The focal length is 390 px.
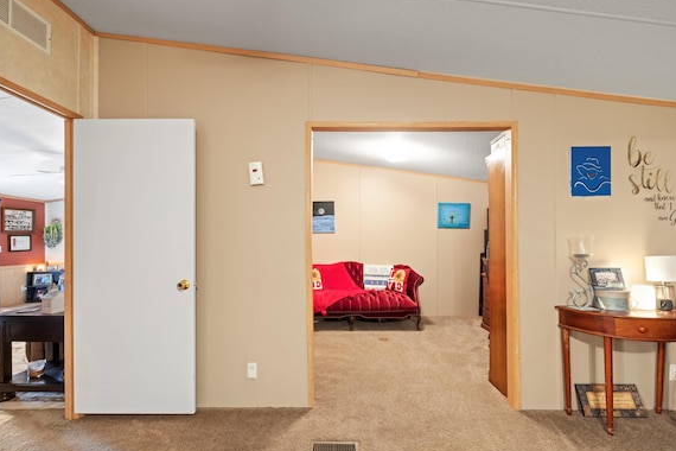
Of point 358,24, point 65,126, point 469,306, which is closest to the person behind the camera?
point 358,24

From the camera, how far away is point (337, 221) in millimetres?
6364

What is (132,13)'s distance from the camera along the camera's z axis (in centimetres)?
245

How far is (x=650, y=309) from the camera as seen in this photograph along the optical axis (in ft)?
8.37

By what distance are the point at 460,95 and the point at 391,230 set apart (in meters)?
3.69

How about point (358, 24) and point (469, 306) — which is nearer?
point (358, 24)

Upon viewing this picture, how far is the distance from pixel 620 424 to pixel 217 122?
11.1 feet

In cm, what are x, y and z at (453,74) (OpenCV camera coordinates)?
(81, -106, 276)

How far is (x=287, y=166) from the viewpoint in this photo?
279 cm

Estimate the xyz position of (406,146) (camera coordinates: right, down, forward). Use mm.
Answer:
(845, -969, 4840)

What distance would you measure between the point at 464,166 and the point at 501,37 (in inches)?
139

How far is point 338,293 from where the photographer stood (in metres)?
5.54

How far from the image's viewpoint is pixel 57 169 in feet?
18.0

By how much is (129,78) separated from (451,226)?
4.98 m

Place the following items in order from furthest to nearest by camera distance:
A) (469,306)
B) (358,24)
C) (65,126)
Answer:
(469,306), (65,126), (358,24)

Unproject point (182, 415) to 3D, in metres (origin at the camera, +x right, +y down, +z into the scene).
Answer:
(-1.05, 1.29, 2.59)

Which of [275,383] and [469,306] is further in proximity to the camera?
[469,306]

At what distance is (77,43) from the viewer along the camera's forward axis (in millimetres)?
2638

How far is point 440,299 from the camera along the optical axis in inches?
245

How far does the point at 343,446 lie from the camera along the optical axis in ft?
7.36

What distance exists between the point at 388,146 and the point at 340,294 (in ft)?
6.96

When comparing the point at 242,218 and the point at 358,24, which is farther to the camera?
the point at 242,218

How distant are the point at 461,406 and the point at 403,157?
3.39 metres
